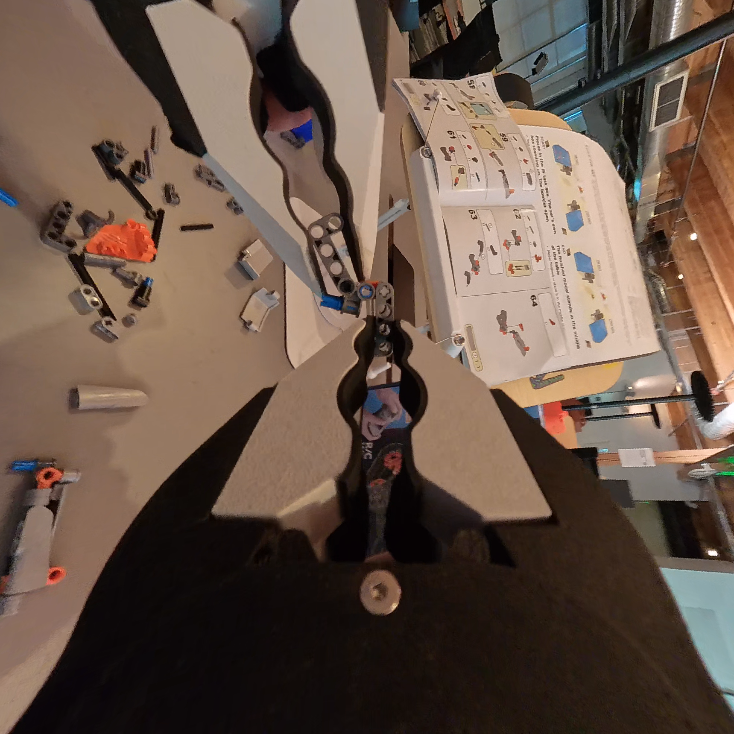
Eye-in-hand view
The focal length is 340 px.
[request] is the camera less than 50 cm away from the spot at pixel (x=97, y=155)
a: No
b: Yes
[reply] b: Yes
[request] How far apart, point to point, are the spot at pixel (x=413, y=364) and the spot at pixel (x=4, y=394)?
a: 12 cm
b: 23 cm
c: 8 cm
d: 16 cm
[reply] b: 23 cm
[request] What depth would a depth sensor at the camera report for the spot at pixel (x=199, y=318)?
a: 60 cm
b: 30 cm
c: 7 cm
d: 15 cm
[reply] b: 30 cm
[request] Depth estimate for the spot at pixel (x=396, y=419), please.
a: 23 cm
b: 85 cm
c: 45 cm
d: 164 cm
[reply] c: 45 cm
